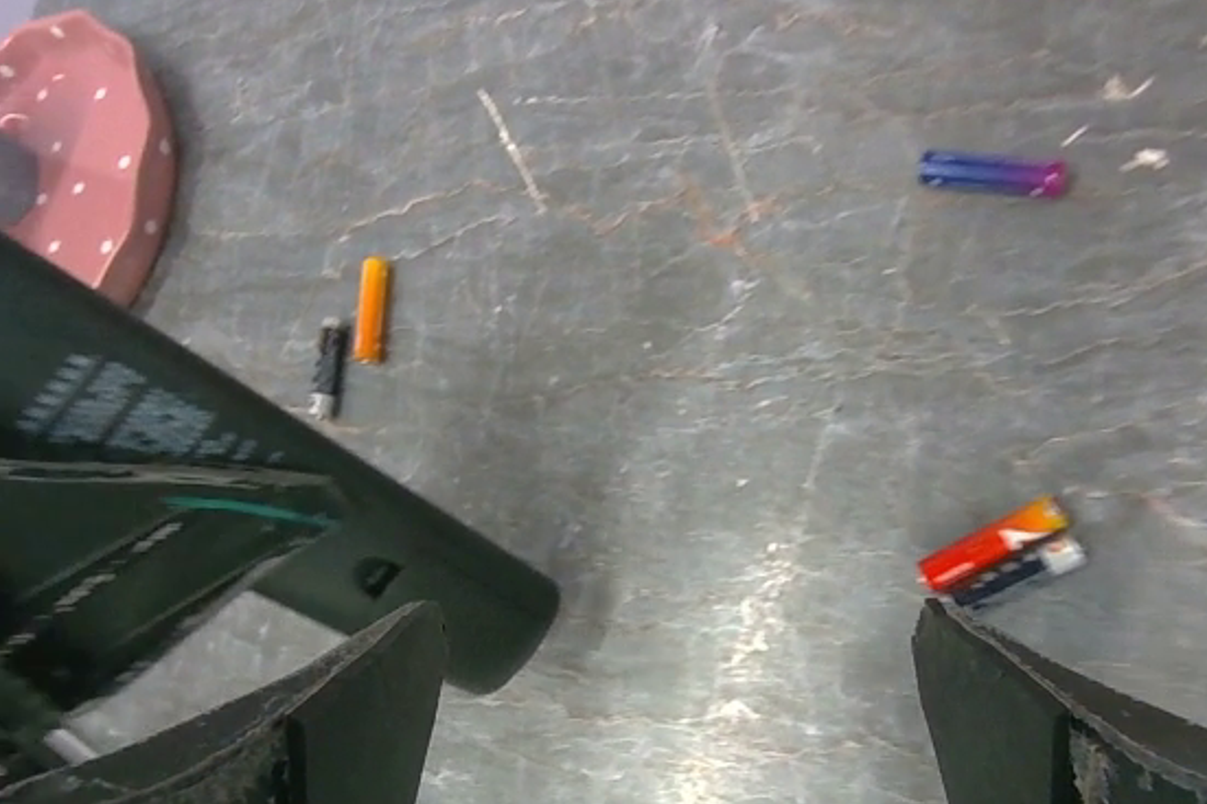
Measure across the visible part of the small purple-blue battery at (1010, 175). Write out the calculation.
Actual size ~ 4.4 cm
Endpoints: (921, 168), (1067, 181)
Apparent size = sqrt((1067 - 921)**2 + (181 - 168)**2) = 147 px
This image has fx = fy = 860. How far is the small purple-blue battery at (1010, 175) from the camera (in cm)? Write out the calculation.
Distance = focal length * actual size / apparent size = 860 * 4.4 / 147 = 25.7 cm
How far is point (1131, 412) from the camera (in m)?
0.244
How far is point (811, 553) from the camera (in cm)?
27.4
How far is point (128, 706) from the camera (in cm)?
38.5
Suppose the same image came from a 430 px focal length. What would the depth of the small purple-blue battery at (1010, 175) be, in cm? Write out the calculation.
Distance = focal length * actual size / apparent size = 430 * 4.4 / 147 = 12.9 cm
